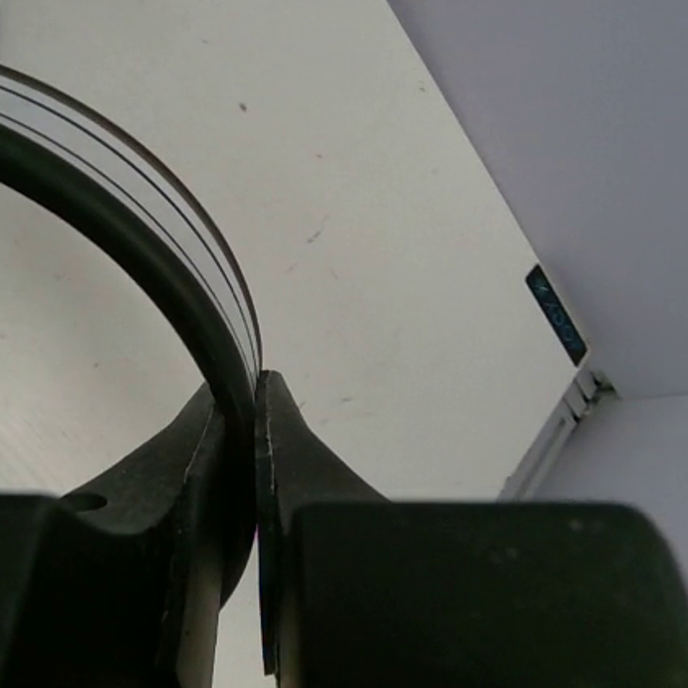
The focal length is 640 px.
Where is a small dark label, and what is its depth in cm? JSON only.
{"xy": [538, 281], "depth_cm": 64.2}
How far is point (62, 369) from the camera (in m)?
0.380
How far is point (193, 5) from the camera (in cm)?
48.1
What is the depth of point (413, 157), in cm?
57.8
